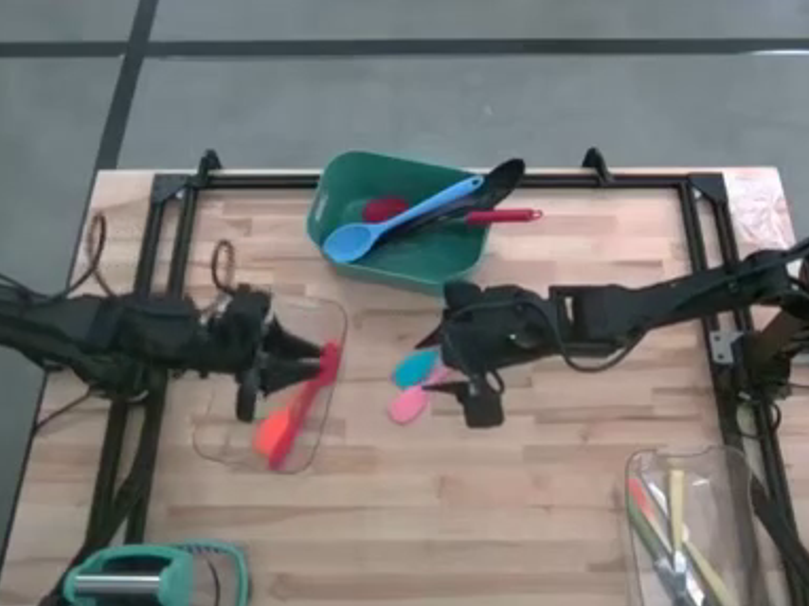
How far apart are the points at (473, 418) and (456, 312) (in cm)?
13.6
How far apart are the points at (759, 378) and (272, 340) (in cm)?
63.5
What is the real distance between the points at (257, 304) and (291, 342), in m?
0.086
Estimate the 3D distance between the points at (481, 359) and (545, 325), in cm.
8.9
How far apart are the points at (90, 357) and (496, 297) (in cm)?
46.8
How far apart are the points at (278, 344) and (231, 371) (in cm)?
7.0
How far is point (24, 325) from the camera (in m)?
0.763
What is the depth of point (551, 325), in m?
0.761
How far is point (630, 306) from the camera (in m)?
0.741
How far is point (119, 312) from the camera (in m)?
0.775
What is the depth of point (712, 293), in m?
0.694
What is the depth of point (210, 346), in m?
0.786
